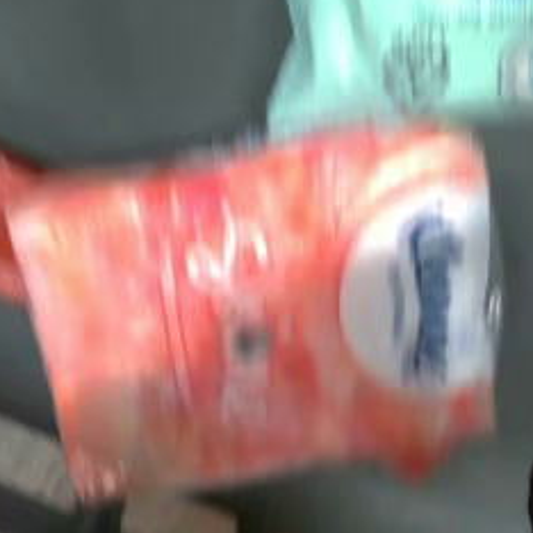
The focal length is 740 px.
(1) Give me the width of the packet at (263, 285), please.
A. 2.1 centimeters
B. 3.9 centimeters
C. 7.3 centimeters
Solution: C
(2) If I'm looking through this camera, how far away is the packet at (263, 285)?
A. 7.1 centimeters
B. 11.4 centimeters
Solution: B
